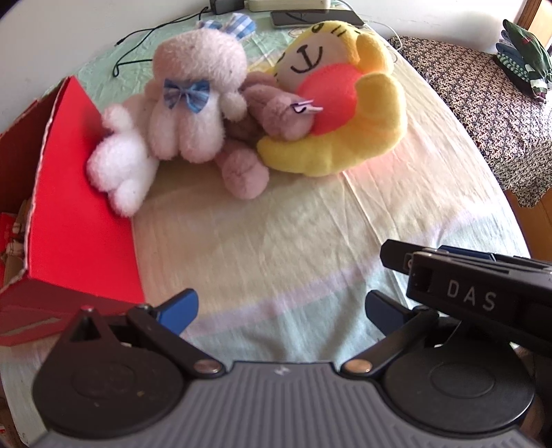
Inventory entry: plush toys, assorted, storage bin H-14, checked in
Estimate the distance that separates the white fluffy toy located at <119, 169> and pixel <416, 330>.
roughly 8.6 in
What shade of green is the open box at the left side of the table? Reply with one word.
Red
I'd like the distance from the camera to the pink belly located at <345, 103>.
roughly 7.1 in
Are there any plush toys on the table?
Yes, there are several.
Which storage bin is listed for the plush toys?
Bin H-14
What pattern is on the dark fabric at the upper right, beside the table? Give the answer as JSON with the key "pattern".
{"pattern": "small light spots"}
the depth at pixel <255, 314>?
roughly 7.7 in
